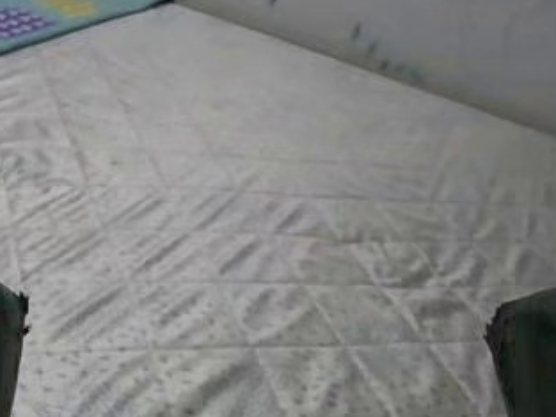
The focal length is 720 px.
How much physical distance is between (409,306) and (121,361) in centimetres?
32.4

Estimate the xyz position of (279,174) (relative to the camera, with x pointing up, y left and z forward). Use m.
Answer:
(0.042, -0.001, 0.958)

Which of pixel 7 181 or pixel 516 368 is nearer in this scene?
pixel 516 368

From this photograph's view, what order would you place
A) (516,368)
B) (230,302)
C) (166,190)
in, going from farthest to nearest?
(166,190) → (230,302) → (516,368)

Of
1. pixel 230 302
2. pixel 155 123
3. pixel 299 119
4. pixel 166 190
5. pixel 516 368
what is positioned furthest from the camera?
pixel 299 119

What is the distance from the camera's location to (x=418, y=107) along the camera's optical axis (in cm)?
131.8

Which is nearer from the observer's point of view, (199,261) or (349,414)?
(349,414)

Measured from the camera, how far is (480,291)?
0.830 metres

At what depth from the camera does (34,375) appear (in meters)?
0.544

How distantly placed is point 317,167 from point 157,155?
0.221 metres

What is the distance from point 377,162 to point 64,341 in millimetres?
604

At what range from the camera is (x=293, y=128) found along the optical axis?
110.0 cm

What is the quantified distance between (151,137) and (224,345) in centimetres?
40.9

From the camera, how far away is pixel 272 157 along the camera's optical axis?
0.996 m

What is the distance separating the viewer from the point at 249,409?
577 mm

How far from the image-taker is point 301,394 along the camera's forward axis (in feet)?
1.989

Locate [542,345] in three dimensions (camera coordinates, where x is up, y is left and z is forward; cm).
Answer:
(-1.7, -3.3, 9.2)

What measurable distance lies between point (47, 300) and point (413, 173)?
60.6 cm

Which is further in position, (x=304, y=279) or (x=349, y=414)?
(x=304, y=279)

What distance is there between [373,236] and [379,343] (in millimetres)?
199

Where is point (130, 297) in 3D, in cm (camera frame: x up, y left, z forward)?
(-8.2, 13.7, 65.9)

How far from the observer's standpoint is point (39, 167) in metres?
0.824

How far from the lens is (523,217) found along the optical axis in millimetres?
1023
